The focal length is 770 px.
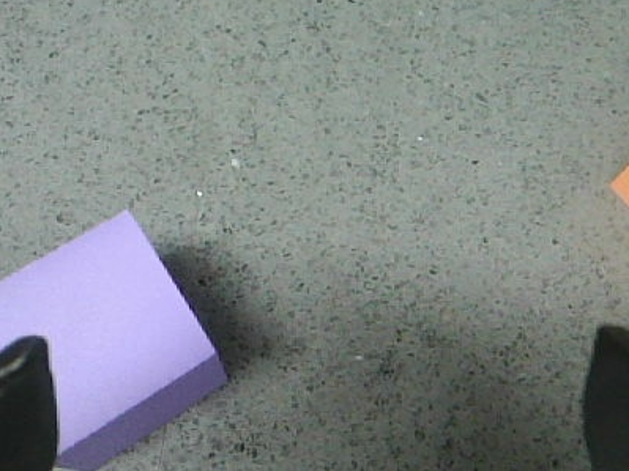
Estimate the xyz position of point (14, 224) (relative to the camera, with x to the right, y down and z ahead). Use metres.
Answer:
(-0.125, -0.005, 0.327)

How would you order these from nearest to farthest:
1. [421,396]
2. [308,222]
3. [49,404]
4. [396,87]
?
[49,404] < [421,396] < [308,222] < [396,87]

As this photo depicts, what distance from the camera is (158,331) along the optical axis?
256 mm

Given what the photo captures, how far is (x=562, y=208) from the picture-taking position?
0.340m

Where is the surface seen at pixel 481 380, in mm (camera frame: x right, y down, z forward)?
(67, 57, 315)

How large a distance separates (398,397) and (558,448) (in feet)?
0.210

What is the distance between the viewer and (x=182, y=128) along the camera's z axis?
344mm

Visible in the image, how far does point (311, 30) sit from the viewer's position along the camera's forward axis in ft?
1.194

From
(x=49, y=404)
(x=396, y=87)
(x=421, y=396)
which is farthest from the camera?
(x=396, y=87)

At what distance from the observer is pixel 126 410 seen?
0.249 metres

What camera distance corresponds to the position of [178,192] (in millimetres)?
335

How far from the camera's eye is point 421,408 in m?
0.310

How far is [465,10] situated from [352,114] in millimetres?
81

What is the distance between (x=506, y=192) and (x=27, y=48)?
0.745 ft

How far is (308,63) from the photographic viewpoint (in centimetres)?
35.8

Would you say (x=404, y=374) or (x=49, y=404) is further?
(x=404, y=374)

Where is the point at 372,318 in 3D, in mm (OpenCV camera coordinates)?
(24, 34, 320)

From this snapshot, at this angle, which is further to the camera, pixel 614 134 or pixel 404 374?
pixel 614 134

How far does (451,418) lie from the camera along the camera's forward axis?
0.309m

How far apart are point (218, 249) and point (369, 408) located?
8.9 cm

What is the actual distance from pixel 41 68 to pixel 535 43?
231 mm

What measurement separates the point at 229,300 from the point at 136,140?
84 millimetres

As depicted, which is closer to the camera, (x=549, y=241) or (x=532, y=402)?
(x=532, y=402)
